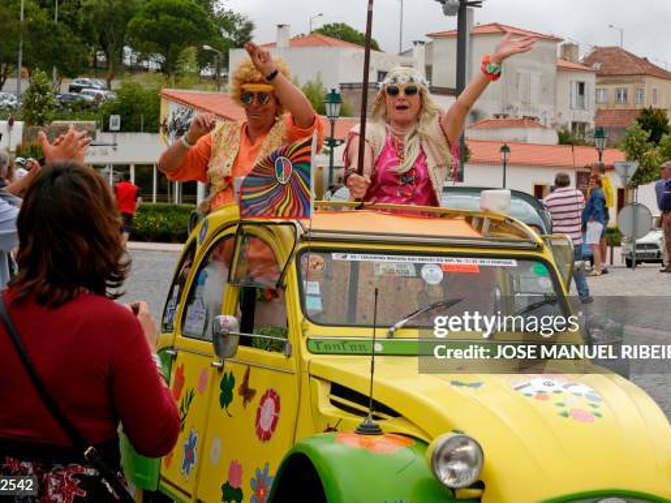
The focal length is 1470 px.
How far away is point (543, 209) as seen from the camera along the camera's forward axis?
16811 mm

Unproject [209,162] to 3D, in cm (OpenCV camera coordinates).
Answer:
(-68, -48, 792)

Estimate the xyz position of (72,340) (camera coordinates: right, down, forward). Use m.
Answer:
(-0.71, 0.24, 4.01)

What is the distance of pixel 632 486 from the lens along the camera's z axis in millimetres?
4895

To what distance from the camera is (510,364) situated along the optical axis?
239 inches

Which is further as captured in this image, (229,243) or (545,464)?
(229,243)

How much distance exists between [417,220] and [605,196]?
63.0 feet

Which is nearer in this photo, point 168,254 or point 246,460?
point 246,460

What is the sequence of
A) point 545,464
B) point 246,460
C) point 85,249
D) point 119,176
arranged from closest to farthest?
1. point 85,249
2. point 545,464
3. point 246,460
4. point 119,176

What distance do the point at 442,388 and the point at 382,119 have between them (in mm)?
2793

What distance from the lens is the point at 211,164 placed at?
786 cm

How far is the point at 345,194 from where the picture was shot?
50.4 feet

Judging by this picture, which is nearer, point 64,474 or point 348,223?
point 64,474

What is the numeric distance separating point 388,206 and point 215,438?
136cm

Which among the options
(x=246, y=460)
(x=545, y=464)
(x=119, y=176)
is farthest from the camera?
(x=119, y=176)

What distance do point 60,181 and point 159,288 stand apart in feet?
60.1

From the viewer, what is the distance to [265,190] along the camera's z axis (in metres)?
6.46

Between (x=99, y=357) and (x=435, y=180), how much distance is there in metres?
3.89

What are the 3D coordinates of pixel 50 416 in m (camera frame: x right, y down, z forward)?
(-0.78, 0.45, 4.04)

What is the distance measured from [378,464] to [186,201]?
73.2m

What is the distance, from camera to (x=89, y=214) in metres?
4.05

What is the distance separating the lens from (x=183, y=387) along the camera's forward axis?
23.2 ft

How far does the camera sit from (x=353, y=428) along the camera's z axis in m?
5.37
